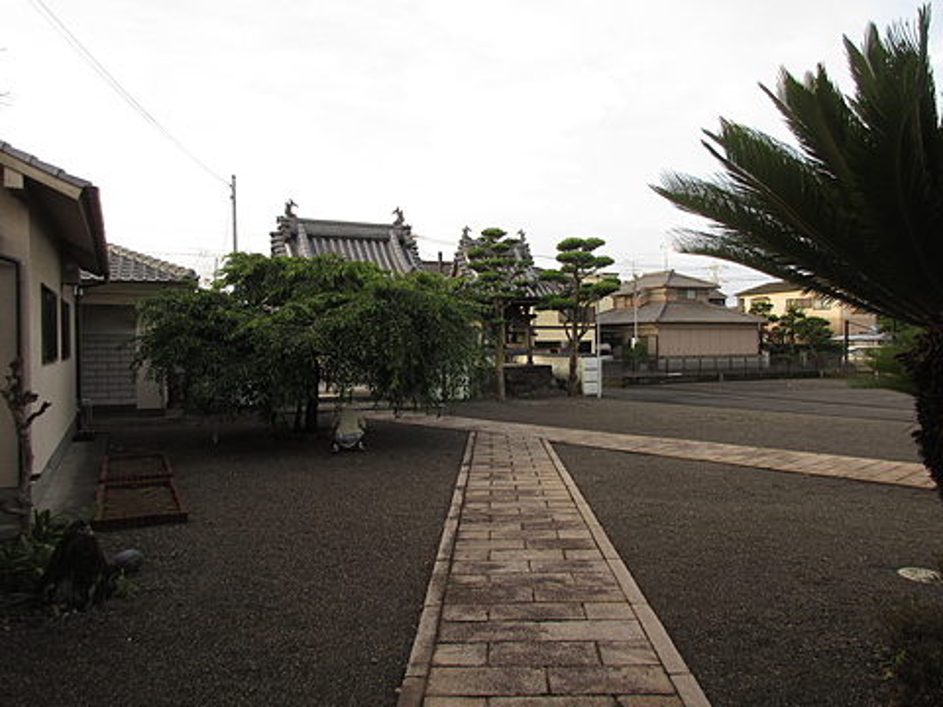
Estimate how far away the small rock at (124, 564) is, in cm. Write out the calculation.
Edges: (109, 561), (143, 561)
Actual span ≈ 24.3 cm
Span in the image = 143 − 109 = 34 px
Focal length ≈ 650 px
Depth = focal length × actual span ÷ span in the image = 650 × 24.3 ÷ 34 = 464.6 cm
